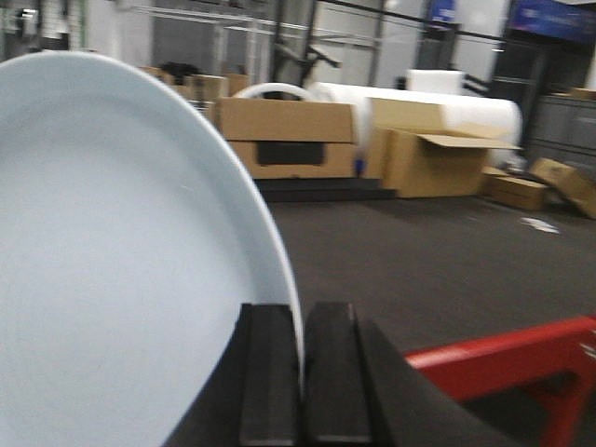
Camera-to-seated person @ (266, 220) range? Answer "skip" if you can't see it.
skip

Seen from the camera, which is farther off, the point at (479, 378) or the point at (279, 311)?
the point at (479, 378)

Give the pixel coordinates of the plate. Answer "skip" if you can't see it.
(112, 261)

